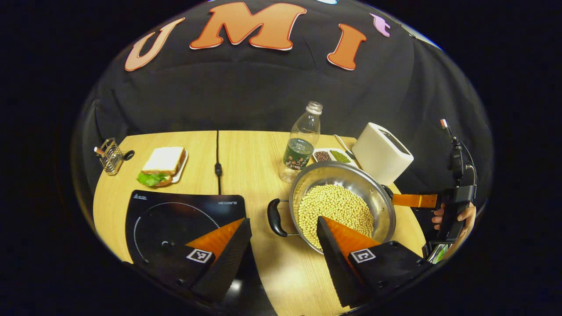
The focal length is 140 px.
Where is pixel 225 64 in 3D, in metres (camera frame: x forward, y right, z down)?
(0.325, -0.172, -0.337)

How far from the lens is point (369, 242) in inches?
2.99

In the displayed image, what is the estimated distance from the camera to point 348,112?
19.46 inches

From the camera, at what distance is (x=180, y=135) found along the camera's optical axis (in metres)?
0.411

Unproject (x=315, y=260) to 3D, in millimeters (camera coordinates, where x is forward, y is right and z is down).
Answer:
(208, 73, 240)

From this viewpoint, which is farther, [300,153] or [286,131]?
[286,131]

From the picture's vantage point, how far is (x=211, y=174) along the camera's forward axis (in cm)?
32.5

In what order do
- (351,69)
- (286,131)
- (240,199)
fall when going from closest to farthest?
(240,199) → (351,69) → (286,131)

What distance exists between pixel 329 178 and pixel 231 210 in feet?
0.804

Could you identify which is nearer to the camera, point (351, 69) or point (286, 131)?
point (351, 69)

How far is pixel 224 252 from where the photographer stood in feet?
0.243

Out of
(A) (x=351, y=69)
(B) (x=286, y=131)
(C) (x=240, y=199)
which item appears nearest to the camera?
(C) (x=240, y=199)

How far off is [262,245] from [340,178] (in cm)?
25.8

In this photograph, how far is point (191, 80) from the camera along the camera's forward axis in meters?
0.333

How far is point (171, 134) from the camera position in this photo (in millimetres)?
404

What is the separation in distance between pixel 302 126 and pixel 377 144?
0.311 m

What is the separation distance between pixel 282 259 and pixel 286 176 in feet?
0.751

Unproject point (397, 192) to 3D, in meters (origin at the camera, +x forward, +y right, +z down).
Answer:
(0.404, 0.475, 0.155)

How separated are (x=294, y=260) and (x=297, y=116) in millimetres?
510

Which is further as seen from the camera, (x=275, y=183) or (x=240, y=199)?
(x=275, y=183)

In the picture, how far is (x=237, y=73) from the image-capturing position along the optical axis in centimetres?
35.7

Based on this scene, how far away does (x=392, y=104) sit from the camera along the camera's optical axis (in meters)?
0.461

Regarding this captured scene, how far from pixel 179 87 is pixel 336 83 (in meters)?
0.559
